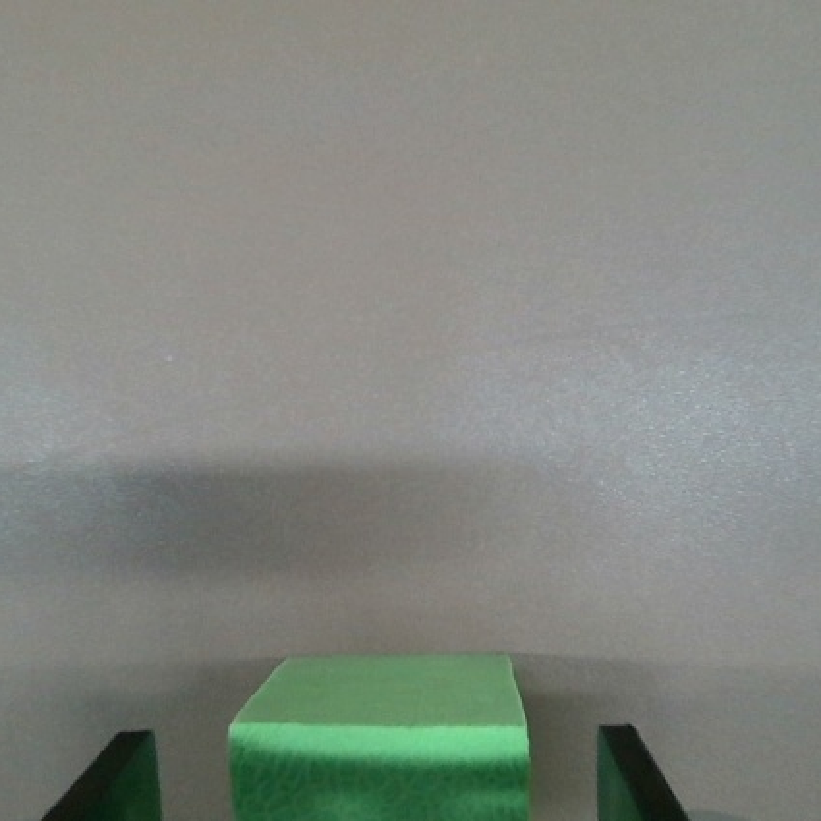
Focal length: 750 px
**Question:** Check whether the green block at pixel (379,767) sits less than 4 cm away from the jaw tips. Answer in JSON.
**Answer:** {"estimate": true}

